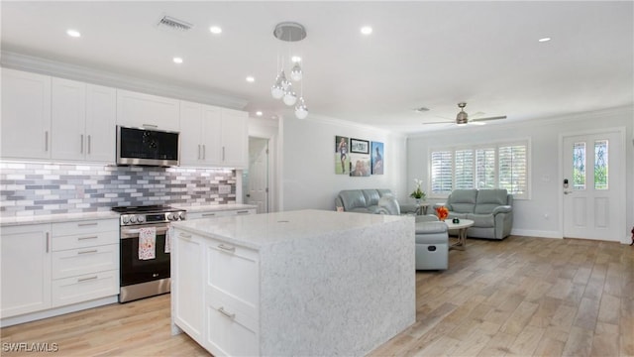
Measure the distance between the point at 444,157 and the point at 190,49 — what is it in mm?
6602

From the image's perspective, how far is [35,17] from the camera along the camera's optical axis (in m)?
2.49

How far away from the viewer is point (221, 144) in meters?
4.39

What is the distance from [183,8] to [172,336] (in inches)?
95.2

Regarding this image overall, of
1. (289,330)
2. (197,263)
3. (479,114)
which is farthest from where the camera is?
(479,114)

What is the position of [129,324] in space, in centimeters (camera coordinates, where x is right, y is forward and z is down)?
(-157, 278, 122)

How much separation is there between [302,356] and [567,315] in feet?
8.00

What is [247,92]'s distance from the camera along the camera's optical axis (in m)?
4.56

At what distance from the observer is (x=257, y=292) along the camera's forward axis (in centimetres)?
171

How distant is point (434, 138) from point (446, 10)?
6218mm

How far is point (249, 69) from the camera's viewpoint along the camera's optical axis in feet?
12.0

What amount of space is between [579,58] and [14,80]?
5.31 meters

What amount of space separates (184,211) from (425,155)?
6397 mm

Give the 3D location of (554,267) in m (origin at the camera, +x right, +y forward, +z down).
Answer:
(3.12, 4.37, 1.17)

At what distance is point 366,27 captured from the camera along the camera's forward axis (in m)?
2.64

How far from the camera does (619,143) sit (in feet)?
19.3

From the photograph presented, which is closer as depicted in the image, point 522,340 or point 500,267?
point 522,340

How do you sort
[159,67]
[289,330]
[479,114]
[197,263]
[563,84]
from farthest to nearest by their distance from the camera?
[479,114] → [563,84] → [159,67] → [197,263] → [289,330]

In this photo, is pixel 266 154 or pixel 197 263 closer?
pixel 197 263

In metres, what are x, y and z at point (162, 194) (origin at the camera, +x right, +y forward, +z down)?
(-1.93, 4.16, 0.20)

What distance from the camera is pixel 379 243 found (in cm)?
235

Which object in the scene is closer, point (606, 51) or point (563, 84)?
point (606, 51)

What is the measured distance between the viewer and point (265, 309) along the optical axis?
1704 mm
